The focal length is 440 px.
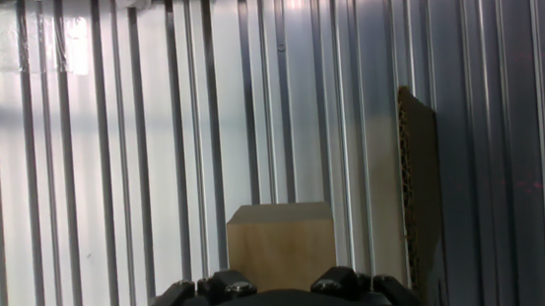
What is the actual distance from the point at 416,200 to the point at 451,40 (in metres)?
0.311

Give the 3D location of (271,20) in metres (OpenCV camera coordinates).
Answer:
(-0.001, -0.146, 0.491)

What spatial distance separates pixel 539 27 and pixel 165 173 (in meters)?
0.443

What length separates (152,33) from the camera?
1.620 feet

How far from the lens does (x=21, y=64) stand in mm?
498

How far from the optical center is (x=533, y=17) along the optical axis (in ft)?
1.581

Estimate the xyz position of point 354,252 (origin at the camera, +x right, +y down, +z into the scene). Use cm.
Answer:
(9.0, 11.0, 48.9)

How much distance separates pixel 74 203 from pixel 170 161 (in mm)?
113

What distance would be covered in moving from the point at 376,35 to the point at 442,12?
7.7cm

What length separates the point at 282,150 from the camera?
0.491 metres

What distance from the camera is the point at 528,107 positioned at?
19.02 inches

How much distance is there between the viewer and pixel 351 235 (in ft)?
1.605

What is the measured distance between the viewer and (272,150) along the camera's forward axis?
491 millimetres

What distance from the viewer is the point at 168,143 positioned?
1.621 ft

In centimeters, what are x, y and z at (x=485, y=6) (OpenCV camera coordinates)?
(23.5, -16.2, 48.4)

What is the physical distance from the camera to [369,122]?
488 millimetres

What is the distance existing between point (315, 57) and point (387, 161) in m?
0.140

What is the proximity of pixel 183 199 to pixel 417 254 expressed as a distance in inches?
12.38
